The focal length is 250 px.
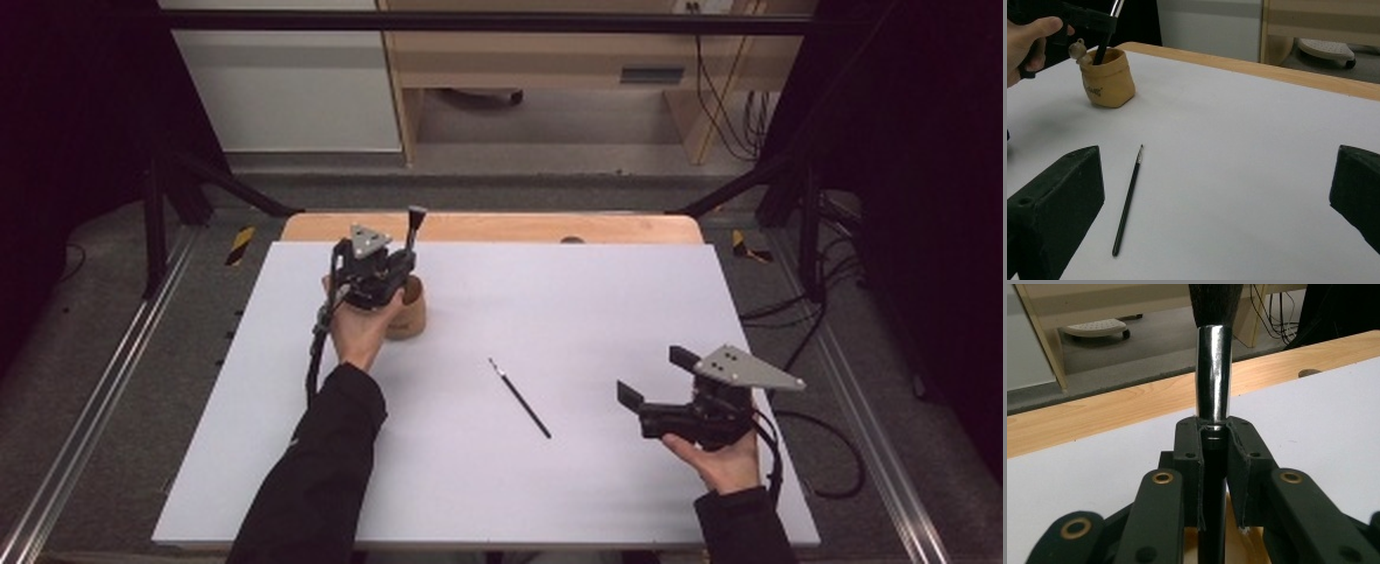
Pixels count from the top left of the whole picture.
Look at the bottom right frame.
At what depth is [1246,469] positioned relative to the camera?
7.7 cm

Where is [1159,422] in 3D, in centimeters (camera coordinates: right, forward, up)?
(-3.9, 28.9, 0.2)

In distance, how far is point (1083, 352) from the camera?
5.231 feet

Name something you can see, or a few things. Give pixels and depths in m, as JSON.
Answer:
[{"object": "makeup brush", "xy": [1212, 370], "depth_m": 0.083}]

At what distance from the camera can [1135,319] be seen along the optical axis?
194.2 centimetres

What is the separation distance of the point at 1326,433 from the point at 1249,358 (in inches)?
55.51

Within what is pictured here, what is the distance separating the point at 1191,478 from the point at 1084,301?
1277mm

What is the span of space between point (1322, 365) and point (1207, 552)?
1.335ft

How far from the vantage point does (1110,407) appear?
33.6 cm

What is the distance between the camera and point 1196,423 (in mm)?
93

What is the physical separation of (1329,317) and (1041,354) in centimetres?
141.2

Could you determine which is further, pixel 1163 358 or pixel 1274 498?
pixel 1163 358

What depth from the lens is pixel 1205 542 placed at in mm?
93

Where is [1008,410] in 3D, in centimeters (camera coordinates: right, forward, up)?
(-89.2, 118.8, 6.5)

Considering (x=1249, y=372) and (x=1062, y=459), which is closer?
(x=1062, y=459)

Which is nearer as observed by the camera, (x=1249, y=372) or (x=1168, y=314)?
(x=1249, y=372)

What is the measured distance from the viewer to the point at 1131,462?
0.815 ft

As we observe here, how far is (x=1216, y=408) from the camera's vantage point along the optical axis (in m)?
0.09
